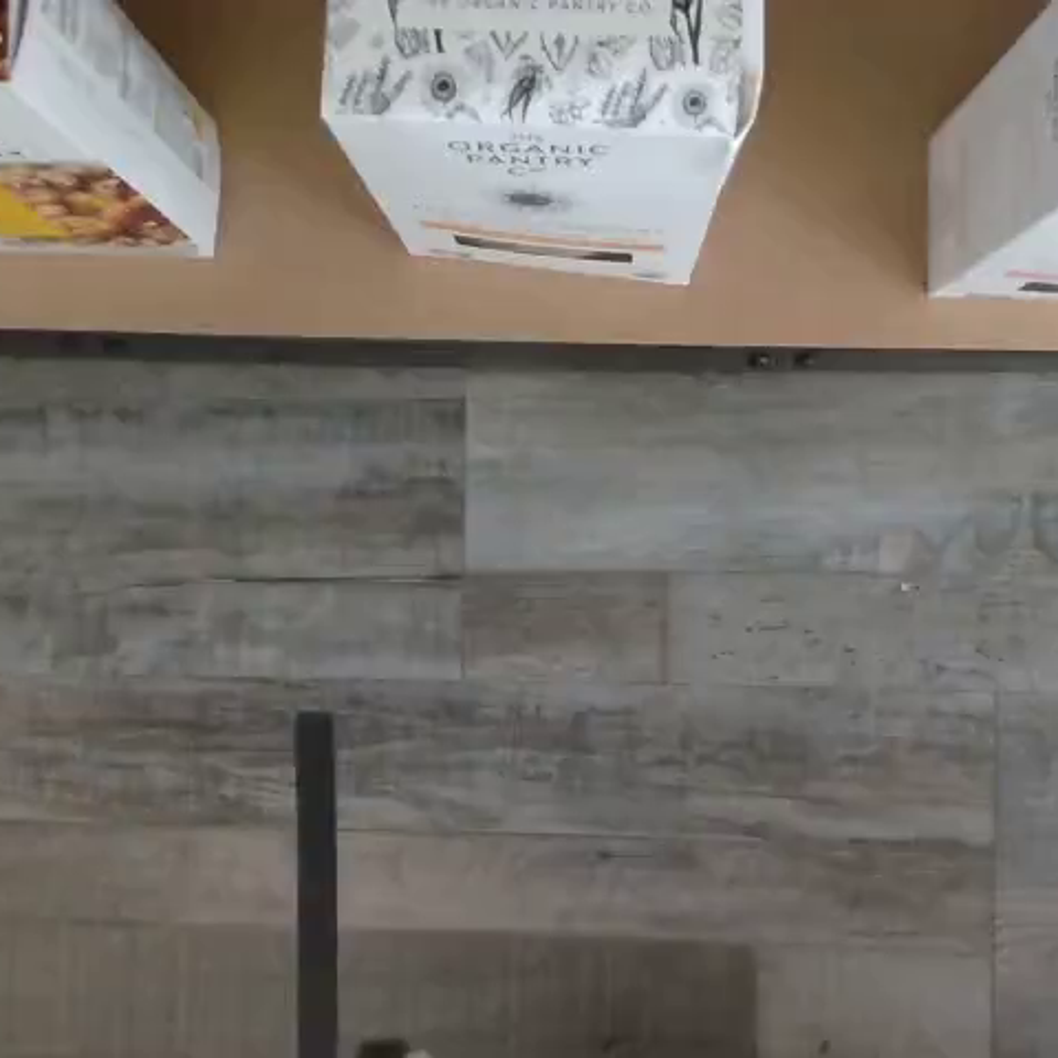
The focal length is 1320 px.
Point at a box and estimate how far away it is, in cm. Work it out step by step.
Location: (543, 133)
Edges: (340, 142), (741, 142)
Size in pixels = 741 - 340 = 401 px
True size ≈ 12.1 cm
Depth = focal length · true size / size in pixels = 1320 · 12.1 / 401 = 39.8 cm
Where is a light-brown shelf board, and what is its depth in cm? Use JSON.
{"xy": [812, 263], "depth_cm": 55.2}
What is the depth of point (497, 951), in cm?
63.0
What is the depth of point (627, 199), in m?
0.44
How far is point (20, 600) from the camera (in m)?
0.65
